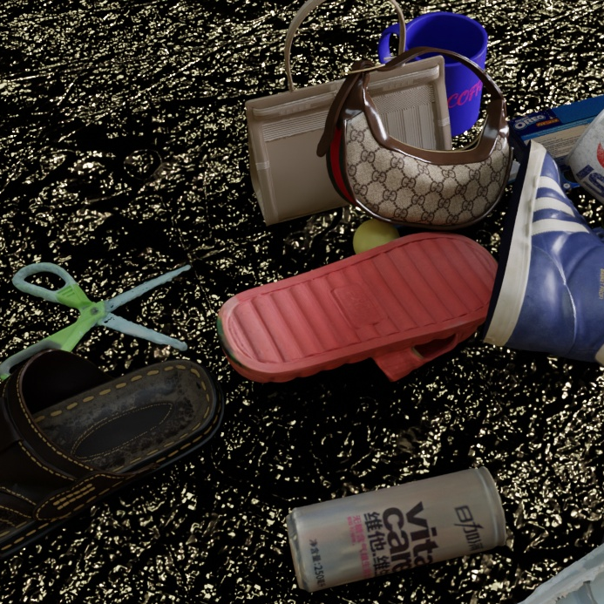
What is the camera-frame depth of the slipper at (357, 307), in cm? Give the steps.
Opposite edges: (228, 361), (497, 269)
True size parallel to the image plane ≈ 21.8 cm
Size in pixels = √((497 − 228)² + (361 − 269)²) = 284 px
Focal length ≈ 800 px
Distance = focal length × true size ÷ size in pixels = 800 × 21.8 ÷ 284 = 61.4 cm
